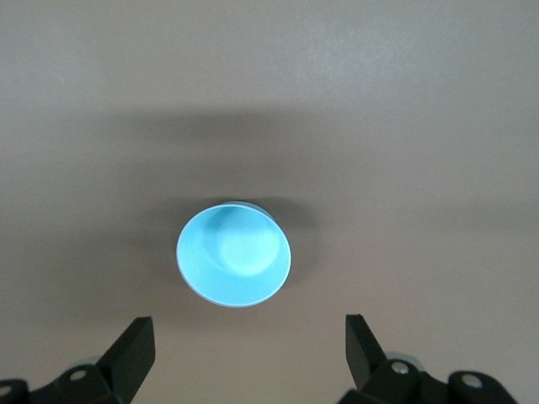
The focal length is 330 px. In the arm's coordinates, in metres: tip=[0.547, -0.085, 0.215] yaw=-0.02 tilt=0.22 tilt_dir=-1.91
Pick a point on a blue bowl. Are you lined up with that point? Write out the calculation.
Blue bowl: at (232, 250)
Spot straight below the gripper: (273, 196)
Gap right in the picture ~ -0.048 m
Gap up in the picture ~ -0.066 m
Picture right, in the arm's axes = (cos(yaw), sin(yaw)) = (cos(-0.02), sin(-0.02)) = (1.000, -0.020)
Picture up, in the arm's axes = (-sin(yaw), cos(yaw)) = (0.020, 1.000)
Move = gap right * picture right + gap up * picture up = -0.048 * (1.000, -0.020) + (-0.066) * (0.020, 1.000) = (-0.049, -0.065) m
Goal = tip + move = (0.547, -0.085) + (-0.049, -0.065) = (0.498, -0.150) m
Length of the move = sqrt((-0.049)**2 + (-0.065)**2) = 0.081 m
Lined up (within 0.02 m)? 0.081 >= 0.02, so no
